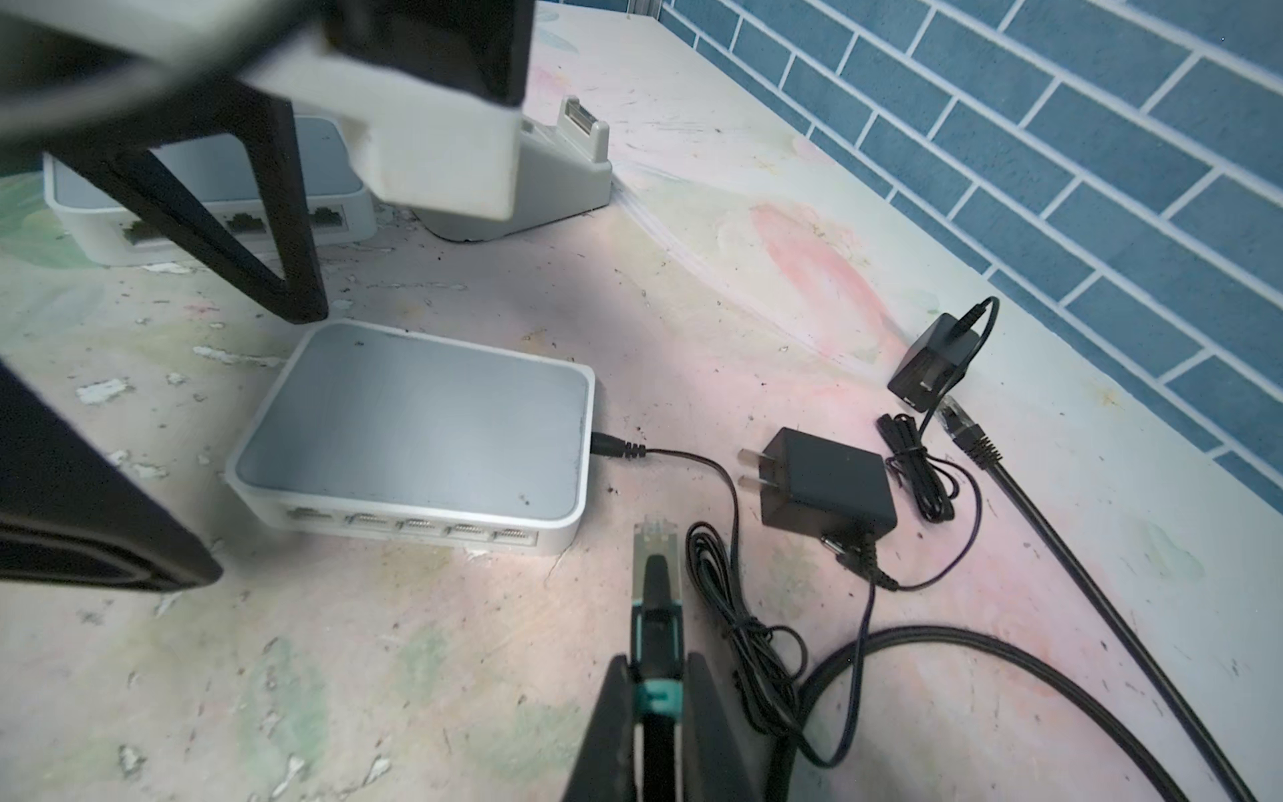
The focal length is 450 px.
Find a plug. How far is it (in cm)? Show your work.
Location: (822, 486)
Edge pixels: (804, 535), (832, 441)
Size in pixels = √((832 − 804)² + (535 − 441)²) = 98 px
Real size ≈ 4.0 cm
Distance from the camera = focal length × real size ÷ size in pixels = 450 × 4.0 ÷ 98 = 18.4 cm
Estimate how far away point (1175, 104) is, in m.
0.324
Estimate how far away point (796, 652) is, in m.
0.169
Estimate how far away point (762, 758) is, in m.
0.145
